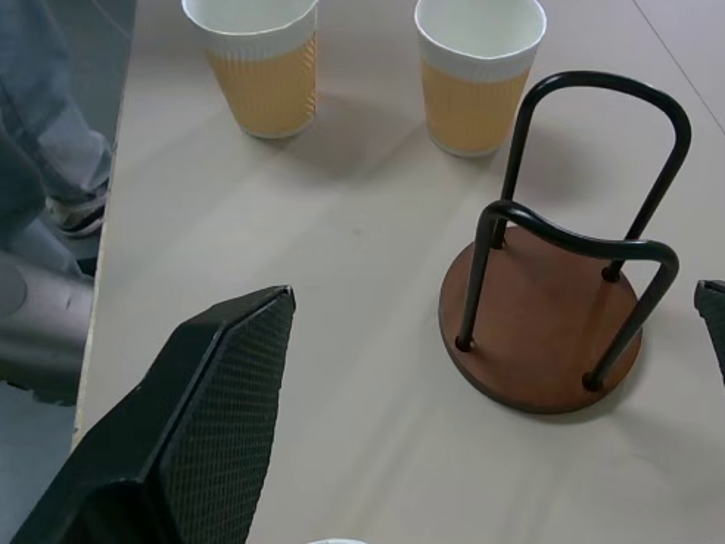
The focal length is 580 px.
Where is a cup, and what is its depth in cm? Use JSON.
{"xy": [249, 8], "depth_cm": 34.5}
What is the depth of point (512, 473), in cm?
26.5
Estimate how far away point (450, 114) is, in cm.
33.9
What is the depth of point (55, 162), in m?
1.022
